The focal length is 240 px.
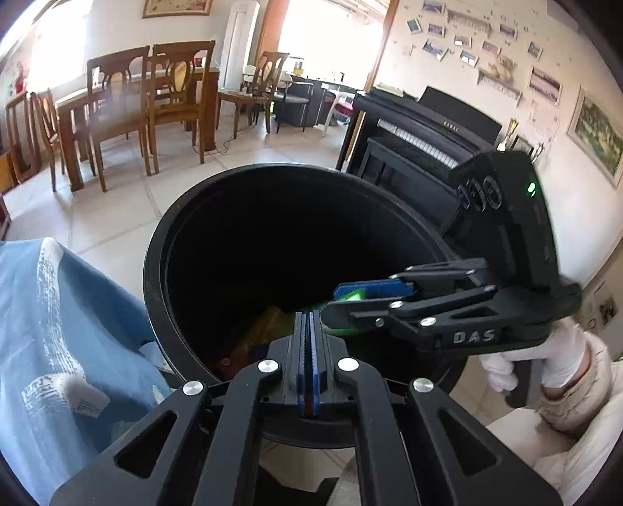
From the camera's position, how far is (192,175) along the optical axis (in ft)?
5.125

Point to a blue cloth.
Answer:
(58, 331)

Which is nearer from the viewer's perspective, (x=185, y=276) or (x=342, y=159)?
(x=185, y=276)

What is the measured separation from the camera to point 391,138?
1581mm

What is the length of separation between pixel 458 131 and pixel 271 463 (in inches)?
73.73

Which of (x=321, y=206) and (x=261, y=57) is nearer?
(x=321, y=206)

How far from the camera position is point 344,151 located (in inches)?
72.32

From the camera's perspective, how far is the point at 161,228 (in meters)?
0.150

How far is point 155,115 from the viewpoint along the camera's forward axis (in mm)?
1262

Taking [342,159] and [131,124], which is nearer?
[131,124]

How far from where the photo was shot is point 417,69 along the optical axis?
130.5 centimetres

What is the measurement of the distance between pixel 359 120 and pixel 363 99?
253 millimetres

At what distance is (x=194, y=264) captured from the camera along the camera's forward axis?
19.3 centimetres

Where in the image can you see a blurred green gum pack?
[351,297]

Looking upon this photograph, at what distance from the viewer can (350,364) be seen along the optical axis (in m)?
0.078

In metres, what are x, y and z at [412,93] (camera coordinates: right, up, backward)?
(0.835, 1.320, -1.430)

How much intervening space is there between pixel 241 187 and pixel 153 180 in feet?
5.548

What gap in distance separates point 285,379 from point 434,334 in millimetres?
75

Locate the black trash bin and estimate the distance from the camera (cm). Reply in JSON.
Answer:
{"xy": [156, 280], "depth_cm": 12.2}

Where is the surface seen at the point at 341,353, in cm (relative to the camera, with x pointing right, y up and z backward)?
(1.4, -3.6, -8.8)
